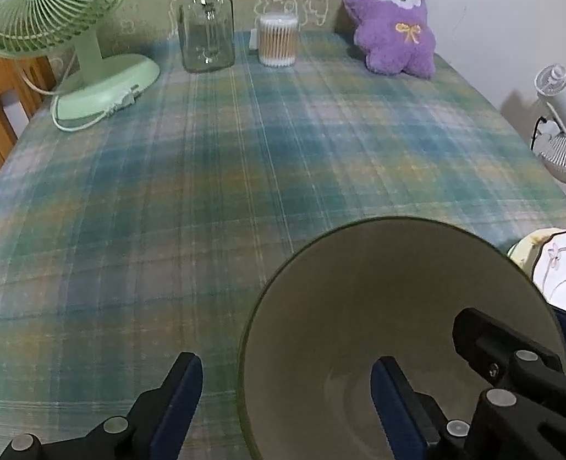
Judging by eye, the olive-green bowl located at (391, 306) is 5.7 inches from the camera.
Judging by eye, the purple plush located at (394, 20) is 16.3 inches from the camera.
Judging by eye, the cotton-swab tub located at (278, 39) is 16.5 inches from the camera.
Judging by eye, the plaid tablecloth located at (226, 190) is 11.2 inches from the camera.
Judging by eye, the spot at (102, 259) is 9.3 inches from the camera.
Judging by eye, the spot at (274, 98) is 15.3 inches from the camera.
